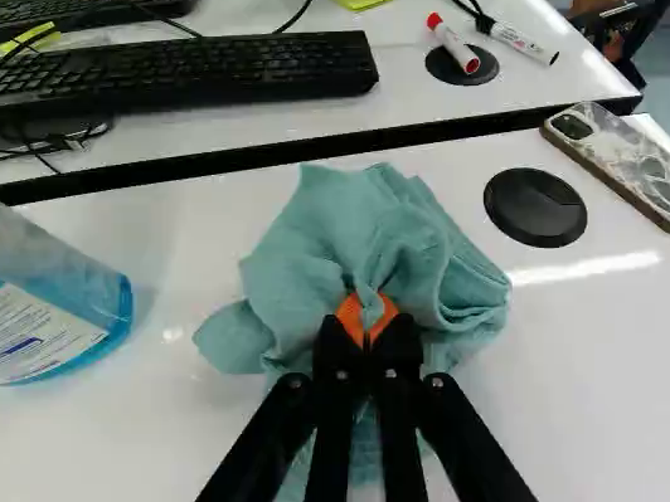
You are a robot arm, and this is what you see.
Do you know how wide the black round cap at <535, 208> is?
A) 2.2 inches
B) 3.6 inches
B
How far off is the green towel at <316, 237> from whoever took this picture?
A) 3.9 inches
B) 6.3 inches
B
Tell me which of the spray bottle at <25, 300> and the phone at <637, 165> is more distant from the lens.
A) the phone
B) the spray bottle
A
